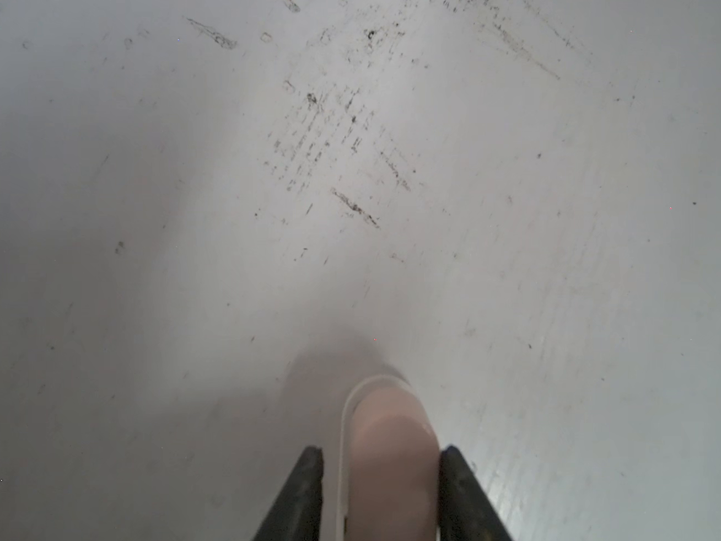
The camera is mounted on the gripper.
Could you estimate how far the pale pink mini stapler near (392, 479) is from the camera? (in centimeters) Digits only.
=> 8.8
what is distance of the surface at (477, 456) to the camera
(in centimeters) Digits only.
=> 12.8
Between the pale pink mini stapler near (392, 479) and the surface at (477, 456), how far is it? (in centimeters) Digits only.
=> 5.4
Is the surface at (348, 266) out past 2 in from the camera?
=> yes
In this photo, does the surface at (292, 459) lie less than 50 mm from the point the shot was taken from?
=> no
